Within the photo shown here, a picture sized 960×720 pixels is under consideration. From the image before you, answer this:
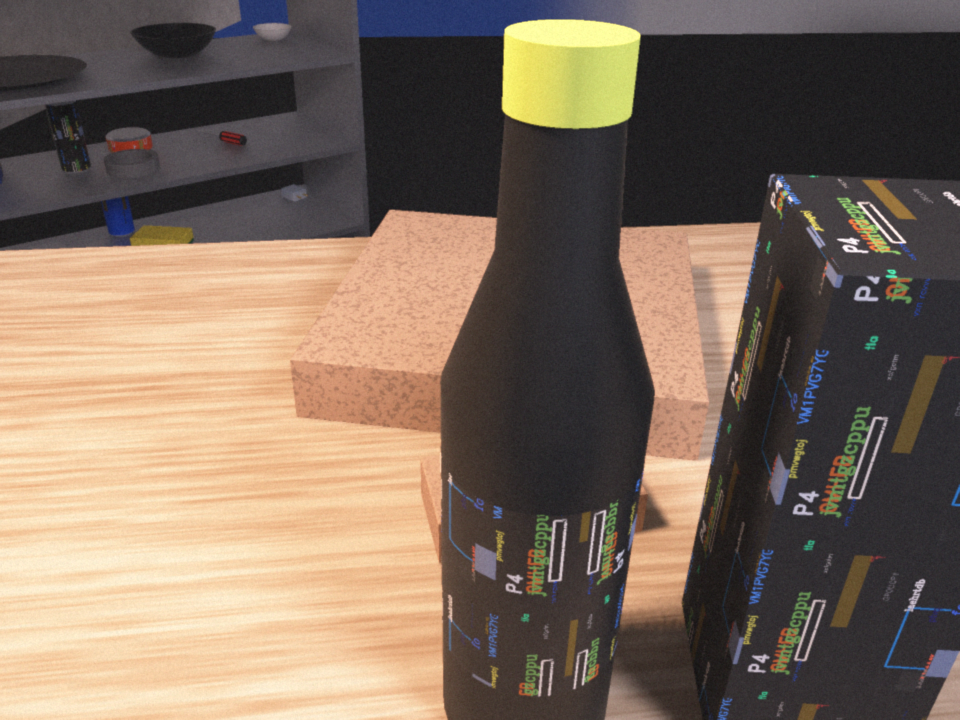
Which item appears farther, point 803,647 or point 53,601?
point 53,601

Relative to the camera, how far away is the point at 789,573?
24.3 centimetres

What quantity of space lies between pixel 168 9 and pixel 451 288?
13.839ft

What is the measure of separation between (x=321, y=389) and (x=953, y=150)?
3.233m

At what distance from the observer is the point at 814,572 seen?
0.242m

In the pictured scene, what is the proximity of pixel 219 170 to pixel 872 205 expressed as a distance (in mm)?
1554

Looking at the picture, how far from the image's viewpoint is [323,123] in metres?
1.880

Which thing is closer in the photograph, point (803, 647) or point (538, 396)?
point (538, 396)

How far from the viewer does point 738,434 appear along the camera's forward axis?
0.271m

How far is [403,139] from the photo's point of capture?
3016 mm

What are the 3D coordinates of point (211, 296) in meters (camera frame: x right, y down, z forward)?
(-0.182, -0.043, 0.569)

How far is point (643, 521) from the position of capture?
37.8 centimetres

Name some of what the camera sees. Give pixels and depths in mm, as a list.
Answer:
- bottle (546, 397): 208 mm

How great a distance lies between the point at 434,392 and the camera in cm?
42.9

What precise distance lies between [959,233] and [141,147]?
172.2 centimetres

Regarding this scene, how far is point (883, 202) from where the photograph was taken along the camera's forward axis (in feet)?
0.755

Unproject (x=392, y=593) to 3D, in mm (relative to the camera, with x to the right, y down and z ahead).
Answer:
(-36, 97, 349)

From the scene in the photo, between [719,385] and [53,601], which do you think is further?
[719,385]
